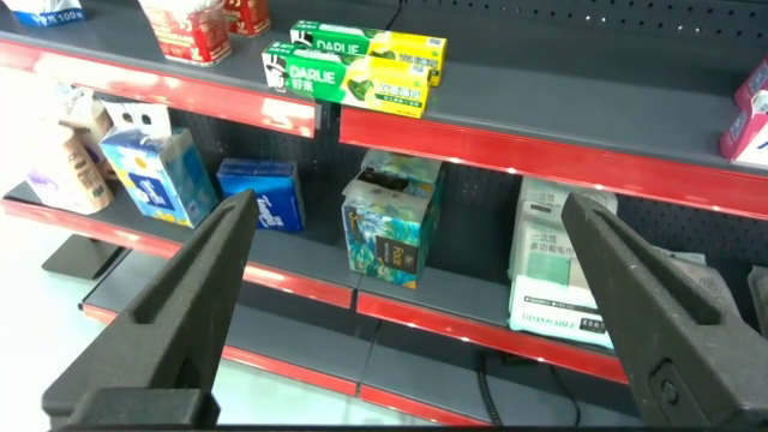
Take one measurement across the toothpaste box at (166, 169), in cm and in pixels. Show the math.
Physical size ≈ 15.4 cm
Endpoints: (128, 192), (197, 151)
Size in the image = √((197 - 128)² + (192 - 151)²) = 80 px
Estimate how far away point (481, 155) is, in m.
0.417
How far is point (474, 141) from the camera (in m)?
0.413
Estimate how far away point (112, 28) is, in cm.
53.5
